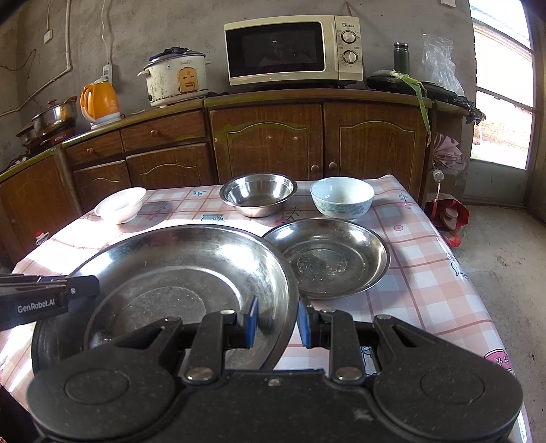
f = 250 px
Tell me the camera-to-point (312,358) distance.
About 0.265 meters.
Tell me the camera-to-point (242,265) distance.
Roughly 0.195 meters from the viewpoint.
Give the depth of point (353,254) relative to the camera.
0.415 meters.
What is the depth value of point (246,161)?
I'd estimate 0.849 meters.
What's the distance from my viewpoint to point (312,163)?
Looks like 0.828 meters.
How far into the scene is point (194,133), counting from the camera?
Around 0.815 meters.
